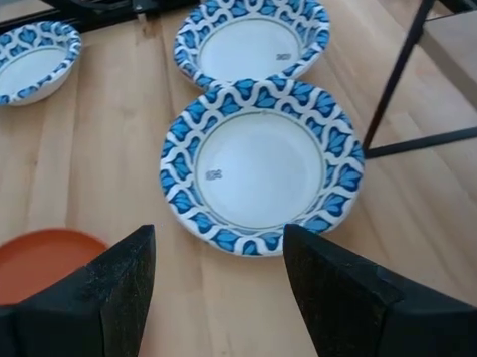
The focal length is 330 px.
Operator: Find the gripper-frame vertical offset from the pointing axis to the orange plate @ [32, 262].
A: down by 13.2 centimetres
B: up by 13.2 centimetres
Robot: A
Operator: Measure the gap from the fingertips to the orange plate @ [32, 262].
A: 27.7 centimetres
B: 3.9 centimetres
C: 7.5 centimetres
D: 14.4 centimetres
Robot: A
